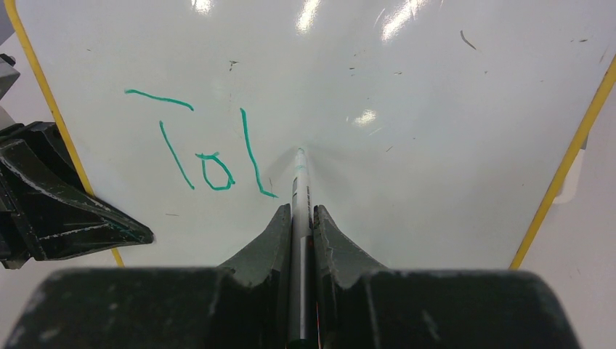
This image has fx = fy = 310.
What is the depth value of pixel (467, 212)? About 23.6 cm from the camera.
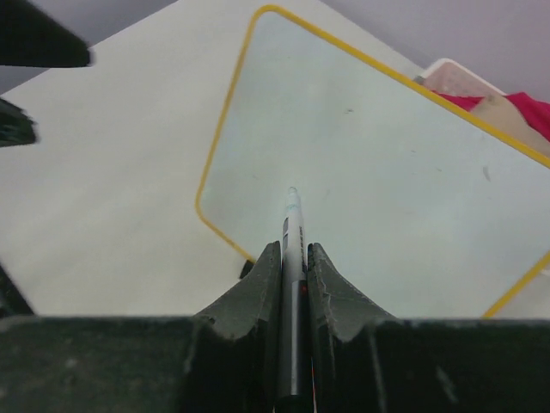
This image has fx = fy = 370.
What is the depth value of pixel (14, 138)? About 16.5 cm from the camera.
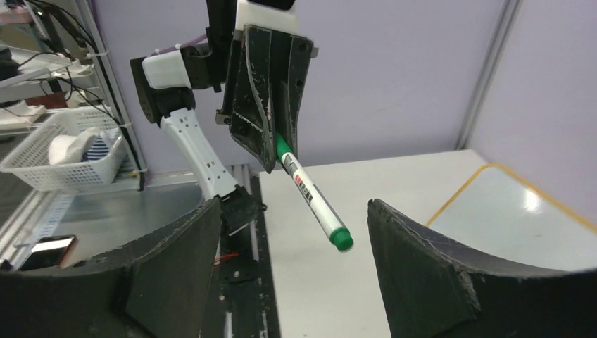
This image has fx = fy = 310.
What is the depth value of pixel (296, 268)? About 62.6 cm from the camera.
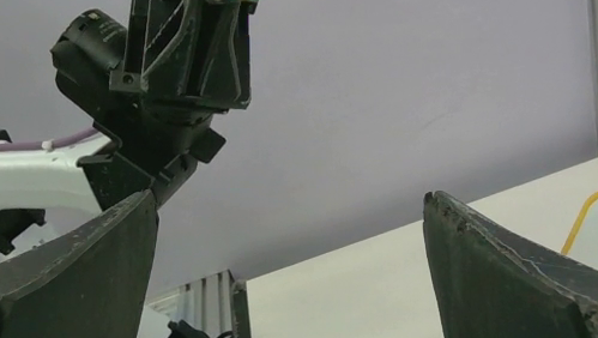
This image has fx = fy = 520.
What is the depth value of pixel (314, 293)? About 81.1 cm from the camera.
